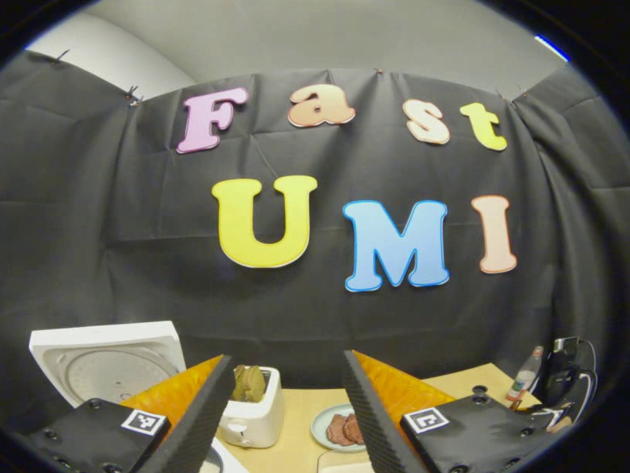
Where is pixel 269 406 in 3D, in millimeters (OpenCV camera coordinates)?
(-82, 406, 397)

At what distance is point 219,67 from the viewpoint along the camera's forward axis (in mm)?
1946

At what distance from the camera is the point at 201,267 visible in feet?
2.496

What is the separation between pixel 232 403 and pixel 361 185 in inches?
31.31

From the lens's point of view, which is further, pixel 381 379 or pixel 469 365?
pixel 469 365

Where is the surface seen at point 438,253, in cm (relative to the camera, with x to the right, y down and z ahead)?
(41.6, 5.7, 75.3)

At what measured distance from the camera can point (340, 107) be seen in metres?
0.833

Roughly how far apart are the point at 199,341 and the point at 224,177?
2.228 ft

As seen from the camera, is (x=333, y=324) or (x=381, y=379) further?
(x=333, y=324)

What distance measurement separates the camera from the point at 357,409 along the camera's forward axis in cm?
9.6

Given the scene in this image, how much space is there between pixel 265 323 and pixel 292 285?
0.560 feet

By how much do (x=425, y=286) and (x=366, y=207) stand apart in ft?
1.162

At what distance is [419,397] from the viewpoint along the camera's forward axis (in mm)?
82

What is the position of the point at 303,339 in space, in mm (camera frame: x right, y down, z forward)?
(-32, 384, 745)

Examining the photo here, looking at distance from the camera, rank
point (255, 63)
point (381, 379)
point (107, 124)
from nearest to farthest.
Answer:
point (381, 379) < point (107, 124) < point (255, 63)

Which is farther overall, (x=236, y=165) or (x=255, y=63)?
(x=255, y=63)

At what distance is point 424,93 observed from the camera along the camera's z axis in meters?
0.826

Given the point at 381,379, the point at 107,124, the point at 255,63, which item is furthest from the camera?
the point at 255,63

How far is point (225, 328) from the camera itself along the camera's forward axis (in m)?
0.740

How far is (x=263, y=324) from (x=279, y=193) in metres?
0.498

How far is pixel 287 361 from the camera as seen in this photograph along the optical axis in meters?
0.737

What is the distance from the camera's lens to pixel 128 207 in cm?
77.3

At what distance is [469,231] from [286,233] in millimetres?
642
